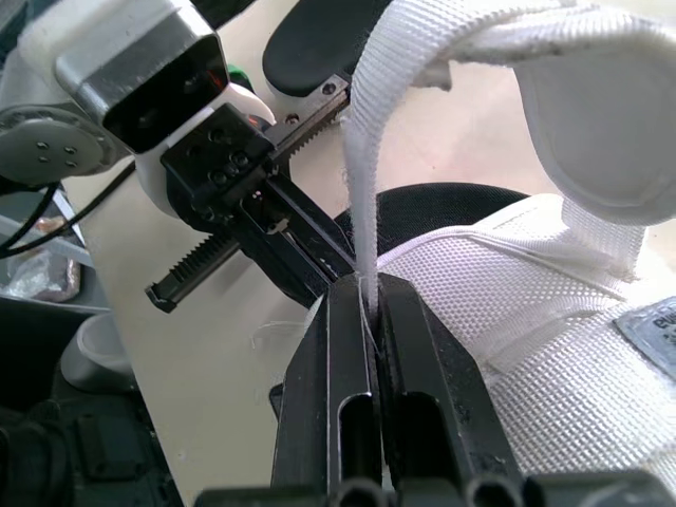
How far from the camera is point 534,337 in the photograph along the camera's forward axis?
9.2 cm

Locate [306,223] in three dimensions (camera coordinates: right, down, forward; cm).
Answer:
(-1.1, -1.2, 14.9)

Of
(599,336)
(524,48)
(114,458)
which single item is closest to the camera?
(524,48)

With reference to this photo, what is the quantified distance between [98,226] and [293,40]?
0.179 metres

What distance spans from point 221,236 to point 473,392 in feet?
0.431

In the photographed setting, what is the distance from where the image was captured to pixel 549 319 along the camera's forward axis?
3.71 inches

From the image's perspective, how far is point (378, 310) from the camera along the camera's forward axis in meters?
0.086

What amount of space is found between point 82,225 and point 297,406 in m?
0.289

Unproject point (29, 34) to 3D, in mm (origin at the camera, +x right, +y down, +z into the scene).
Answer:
(-74, -53, 98)

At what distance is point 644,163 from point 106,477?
0.339 m

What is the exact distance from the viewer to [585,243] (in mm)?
105

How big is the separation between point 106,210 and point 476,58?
0.289m

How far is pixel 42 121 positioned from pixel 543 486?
211mm

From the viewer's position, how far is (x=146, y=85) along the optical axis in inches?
4.17

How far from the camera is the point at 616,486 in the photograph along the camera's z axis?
48mm

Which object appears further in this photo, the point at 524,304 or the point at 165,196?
the point at 165,196

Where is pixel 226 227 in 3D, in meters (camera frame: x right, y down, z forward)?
(-0.044, -0.011, 0.163)

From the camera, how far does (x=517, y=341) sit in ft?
0.304

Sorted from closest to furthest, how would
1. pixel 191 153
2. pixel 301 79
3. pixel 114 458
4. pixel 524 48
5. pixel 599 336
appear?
pixel 524 48
pixel 599 336
pixel 191 153
pixel 301 79
pixel 114 458

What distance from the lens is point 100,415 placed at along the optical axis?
0.315 metres

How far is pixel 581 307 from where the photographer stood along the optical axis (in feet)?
0.309

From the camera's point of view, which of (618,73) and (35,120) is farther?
(35,120)
